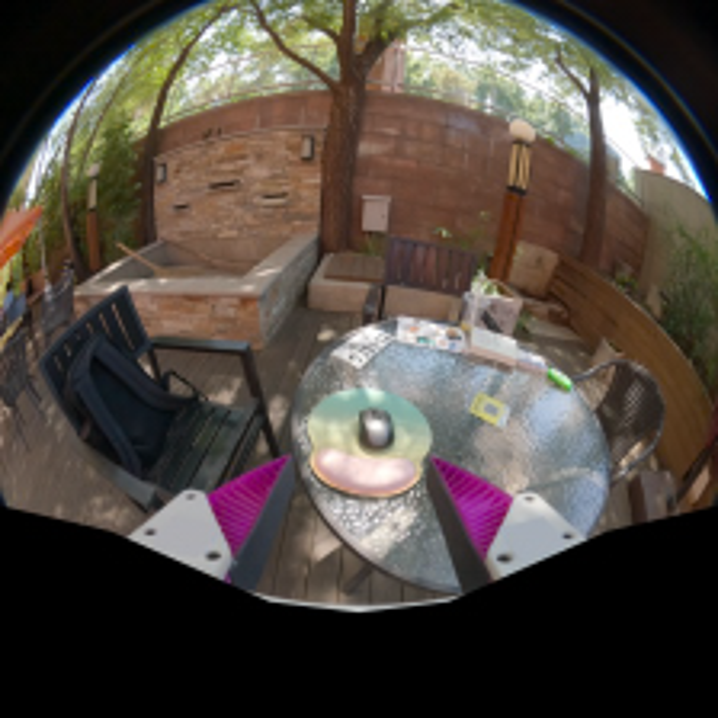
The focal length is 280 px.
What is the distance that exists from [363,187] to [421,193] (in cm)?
71.8

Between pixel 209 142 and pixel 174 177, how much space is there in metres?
0.741

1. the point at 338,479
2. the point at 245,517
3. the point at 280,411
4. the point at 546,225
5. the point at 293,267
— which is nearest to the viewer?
the point at 245,517

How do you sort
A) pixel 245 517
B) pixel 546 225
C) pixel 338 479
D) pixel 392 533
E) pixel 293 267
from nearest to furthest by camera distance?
pixel 245 517, pixel 392 533, pixel 338 479, pixel 293 267, pixel 546 225

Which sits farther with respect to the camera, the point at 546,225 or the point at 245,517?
the point at 546,225

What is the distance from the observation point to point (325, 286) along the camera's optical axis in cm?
238.8

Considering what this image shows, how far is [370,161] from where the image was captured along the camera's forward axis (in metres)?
2.788

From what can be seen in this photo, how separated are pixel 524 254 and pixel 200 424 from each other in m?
3.923

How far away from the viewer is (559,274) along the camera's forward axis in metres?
3.049

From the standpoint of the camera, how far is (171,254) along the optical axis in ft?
10.717

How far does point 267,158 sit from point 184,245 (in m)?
1.727

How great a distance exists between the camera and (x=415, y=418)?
54.0 centimetres

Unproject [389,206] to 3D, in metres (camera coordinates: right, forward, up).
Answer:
(0.374, 3.125, 1.884)

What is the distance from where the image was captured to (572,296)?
2.803 metres

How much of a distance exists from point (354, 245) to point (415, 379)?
3181mm

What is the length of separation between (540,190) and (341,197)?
271.5 cm

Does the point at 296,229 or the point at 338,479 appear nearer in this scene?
the point at 338,479

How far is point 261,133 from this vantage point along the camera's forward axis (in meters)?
2.359

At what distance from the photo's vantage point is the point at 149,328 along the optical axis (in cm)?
188.2

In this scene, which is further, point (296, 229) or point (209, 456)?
point (296, 229)

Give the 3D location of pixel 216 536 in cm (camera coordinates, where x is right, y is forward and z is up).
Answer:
(-4.7, 6.8, -5.8)

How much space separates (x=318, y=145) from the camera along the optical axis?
2499 mm

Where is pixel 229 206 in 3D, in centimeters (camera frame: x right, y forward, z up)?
(-167.3, 293.3, 194.4)
